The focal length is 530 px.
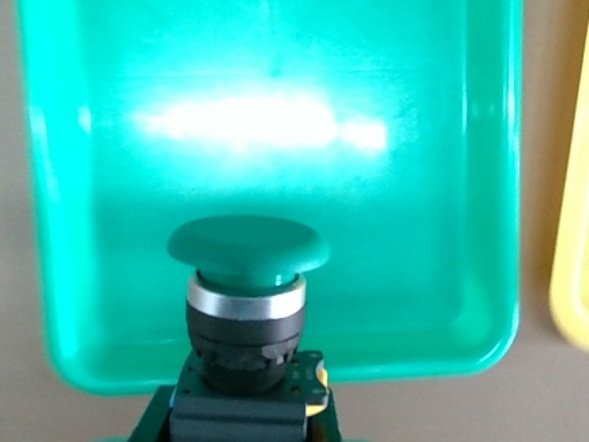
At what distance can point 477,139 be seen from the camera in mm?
295

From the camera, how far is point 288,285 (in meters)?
0.132

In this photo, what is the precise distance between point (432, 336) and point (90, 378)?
191 millimetres

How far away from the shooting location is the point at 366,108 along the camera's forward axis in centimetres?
29.3

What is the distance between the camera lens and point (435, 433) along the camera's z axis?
0.319m

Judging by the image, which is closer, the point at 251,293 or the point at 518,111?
the point at 251,293

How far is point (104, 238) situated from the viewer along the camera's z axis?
289 millimetres

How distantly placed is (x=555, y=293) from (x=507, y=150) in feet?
0.270

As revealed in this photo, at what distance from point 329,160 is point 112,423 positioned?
19.7 cm

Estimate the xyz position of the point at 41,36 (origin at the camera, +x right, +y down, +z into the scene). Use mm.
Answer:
(-125, -92, 258)

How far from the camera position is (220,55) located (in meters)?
0.284

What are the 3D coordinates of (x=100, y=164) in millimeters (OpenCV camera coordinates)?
(-106, -31, 285)

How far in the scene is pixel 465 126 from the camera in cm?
29.8

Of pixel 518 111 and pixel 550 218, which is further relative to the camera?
pixel 550 218

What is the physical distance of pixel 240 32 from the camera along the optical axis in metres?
0.283

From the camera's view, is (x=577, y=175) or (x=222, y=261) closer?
(x=222, y=261)

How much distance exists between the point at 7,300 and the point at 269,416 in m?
0.224

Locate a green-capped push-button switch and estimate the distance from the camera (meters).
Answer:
(247, 307), 0.125 meters
